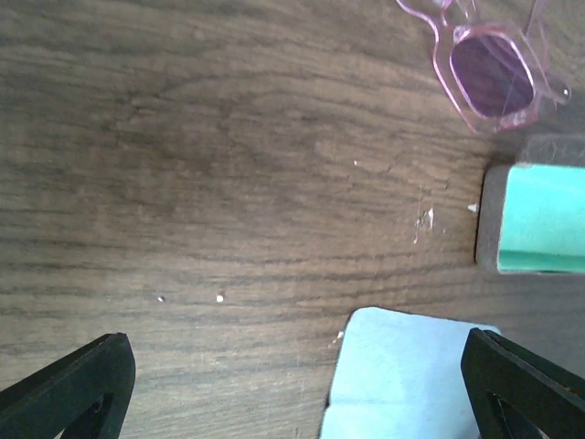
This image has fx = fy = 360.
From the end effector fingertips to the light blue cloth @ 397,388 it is 5.5 in.
